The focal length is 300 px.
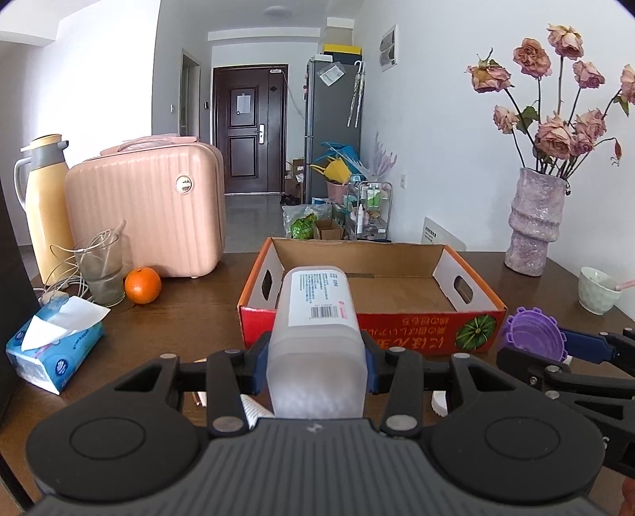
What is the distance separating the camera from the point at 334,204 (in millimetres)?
2697

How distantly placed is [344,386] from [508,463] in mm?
67

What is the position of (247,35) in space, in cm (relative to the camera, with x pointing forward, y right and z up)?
(333.5, -100.6, 337.6)

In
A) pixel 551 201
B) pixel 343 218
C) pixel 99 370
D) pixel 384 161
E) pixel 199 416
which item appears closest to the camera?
pixel 199 416

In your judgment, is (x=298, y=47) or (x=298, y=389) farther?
(x=298, y=47)

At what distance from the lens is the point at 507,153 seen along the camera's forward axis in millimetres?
863

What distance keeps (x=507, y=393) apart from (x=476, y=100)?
132.8cm

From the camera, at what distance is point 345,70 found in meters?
2.518

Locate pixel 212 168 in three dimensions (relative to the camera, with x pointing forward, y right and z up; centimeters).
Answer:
(44.0, -16.6, 15.5)

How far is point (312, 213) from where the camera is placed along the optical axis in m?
2.763

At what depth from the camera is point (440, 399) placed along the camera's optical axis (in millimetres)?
262

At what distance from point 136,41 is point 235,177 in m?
2.909

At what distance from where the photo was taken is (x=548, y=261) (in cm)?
64.9

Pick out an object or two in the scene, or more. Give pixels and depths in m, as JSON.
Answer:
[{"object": "frosted white bottle", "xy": [318, 318], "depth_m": 0.119}, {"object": "cardboard box", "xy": [397, 286], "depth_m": 0.513}]

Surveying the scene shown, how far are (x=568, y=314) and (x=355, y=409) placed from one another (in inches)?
22.38

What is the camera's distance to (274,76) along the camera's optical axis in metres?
3.918

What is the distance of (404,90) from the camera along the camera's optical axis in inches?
66.12
